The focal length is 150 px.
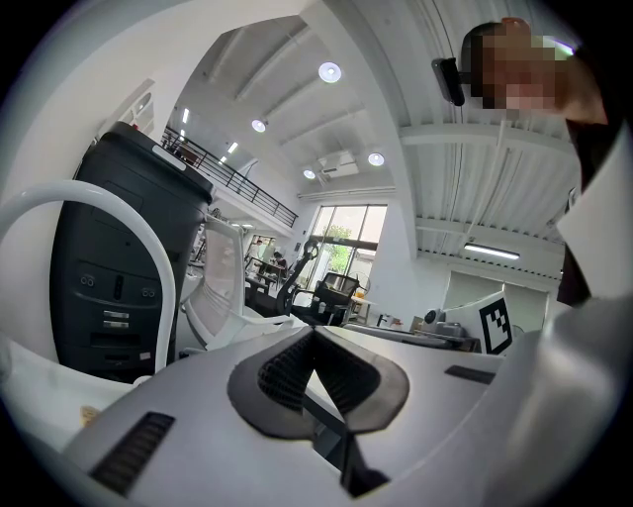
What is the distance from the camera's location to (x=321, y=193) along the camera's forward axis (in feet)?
18.751

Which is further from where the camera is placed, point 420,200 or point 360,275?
point 360,275

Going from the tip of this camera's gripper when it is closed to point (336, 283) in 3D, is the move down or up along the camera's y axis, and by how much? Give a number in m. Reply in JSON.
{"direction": "down", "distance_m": 0.329}

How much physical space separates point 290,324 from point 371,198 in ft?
17.097

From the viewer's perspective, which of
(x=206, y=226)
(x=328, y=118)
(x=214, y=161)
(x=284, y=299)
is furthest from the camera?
(x=214, y=161)

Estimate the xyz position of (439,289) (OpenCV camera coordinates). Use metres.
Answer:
(3.290, 0.937, 3.193)

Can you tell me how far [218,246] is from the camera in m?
0.578

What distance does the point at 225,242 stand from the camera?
0.523 meters

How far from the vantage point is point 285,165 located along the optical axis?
564.5cm

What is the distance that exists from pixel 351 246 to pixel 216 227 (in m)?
4.802

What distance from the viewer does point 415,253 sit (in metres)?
3.488

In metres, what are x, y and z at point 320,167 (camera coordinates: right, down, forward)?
(0.262, -3.306, 5.267)

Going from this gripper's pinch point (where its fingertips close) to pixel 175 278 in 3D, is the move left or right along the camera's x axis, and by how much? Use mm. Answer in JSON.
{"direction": "left", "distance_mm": 563}

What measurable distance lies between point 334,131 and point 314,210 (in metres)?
3.166

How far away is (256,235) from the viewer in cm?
663.2

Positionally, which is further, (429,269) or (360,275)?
(360,275)

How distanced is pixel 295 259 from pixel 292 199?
284.3 centimetres

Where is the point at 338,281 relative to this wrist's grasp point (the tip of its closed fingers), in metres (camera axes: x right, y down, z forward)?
(0.309, 0.305, 1.778)

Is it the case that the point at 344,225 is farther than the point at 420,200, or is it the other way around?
the point at 344,225

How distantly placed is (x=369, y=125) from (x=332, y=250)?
4.129 metres

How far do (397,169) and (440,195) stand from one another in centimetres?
98.0

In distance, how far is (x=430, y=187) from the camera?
5.752ft

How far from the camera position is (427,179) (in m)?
1.654

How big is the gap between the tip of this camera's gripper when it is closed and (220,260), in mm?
629

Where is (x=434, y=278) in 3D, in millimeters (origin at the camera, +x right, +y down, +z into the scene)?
(3223, 664, 3341)

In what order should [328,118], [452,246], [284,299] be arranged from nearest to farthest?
[284,299] → [452,246] → [328,118]

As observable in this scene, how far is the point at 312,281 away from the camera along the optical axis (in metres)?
5.463
